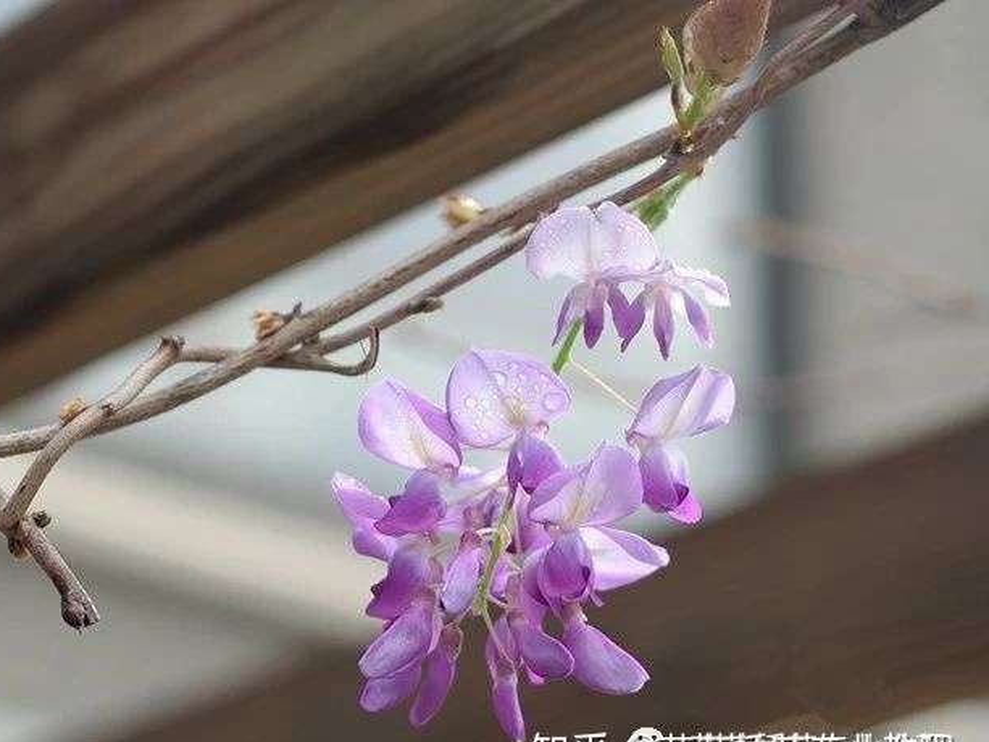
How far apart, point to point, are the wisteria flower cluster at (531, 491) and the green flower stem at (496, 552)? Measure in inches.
0.6 inches
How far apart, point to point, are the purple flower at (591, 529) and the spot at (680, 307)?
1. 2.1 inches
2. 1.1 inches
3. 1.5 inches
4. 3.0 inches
3. 1.5 inches
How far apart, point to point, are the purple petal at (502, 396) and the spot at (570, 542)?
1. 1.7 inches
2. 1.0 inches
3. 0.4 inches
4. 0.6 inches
2. 1.0 inches
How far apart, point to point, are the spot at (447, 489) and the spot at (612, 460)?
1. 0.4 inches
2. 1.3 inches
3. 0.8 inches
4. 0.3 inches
2. 1.3 inches
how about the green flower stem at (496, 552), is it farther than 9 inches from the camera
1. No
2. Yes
2. Yes
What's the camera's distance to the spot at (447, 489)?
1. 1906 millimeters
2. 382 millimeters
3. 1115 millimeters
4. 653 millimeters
2. 382 millimeters
